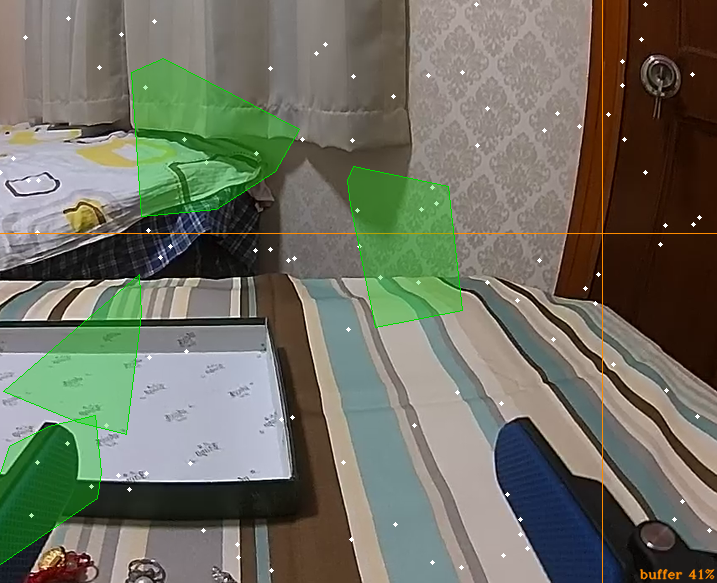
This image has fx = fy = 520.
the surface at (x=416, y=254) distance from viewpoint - 1064 mm
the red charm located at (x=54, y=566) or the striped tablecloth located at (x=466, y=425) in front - the red charm
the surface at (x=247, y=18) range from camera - 992 mm
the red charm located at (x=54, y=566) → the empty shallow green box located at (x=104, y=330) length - 255 mm
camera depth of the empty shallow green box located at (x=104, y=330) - 434 mm
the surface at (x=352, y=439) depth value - 375 mm
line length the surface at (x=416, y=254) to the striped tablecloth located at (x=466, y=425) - 688 mm
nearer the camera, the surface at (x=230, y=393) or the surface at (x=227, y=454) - the surface at (x=227, y=454)
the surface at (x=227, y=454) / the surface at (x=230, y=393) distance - 77 mm
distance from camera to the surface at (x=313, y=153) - 1113 mm
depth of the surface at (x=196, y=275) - 1065 mm
